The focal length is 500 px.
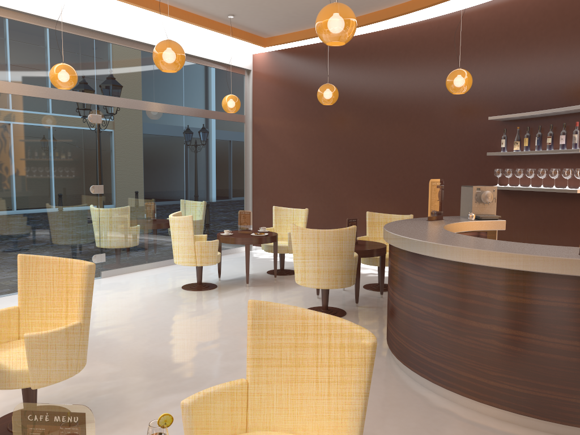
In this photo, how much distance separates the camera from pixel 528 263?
2.98m

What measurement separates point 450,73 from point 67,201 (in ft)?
17.1

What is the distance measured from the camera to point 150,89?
7.85m

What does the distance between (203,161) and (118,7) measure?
2.79 meters

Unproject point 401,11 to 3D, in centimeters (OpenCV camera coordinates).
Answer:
(161, -298, 726)

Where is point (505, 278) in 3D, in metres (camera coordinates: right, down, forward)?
(1.34, 0.38, 3.11)

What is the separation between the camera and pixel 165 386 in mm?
3691

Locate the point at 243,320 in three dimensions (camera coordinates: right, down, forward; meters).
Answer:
(-0.50, 1.09, 5.34)

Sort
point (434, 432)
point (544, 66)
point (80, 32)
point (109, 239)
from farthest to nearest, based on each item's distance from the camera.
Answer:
point (109, 239), point (80, 32), point (544, 66), point (434, 432)

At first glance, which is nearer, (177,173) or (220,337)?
(220,337)

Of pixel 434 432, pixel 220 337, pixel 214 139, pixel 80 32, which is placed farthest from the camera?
pixel 214 139

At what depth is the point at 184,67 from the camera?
8383mm

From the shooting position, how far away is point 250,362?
2184 mm

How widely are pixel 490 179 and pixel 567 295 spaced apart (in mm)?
3958

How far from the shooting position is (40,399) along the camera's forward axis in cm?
347

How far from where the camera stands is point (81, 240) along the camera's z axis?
7046mm

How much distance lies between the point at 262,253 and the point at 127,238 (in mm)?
2818

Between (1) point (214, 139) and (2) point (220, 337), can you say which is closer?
(2) point (220, 337)

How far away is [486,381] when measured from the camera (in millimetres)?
3238

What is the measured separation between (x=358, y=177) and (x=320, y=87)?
2.01 m

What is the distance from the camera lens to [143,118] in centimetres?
776

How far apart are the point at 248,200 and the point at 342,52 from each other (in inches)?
130

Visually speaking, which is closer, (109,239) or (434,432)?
(434,432)
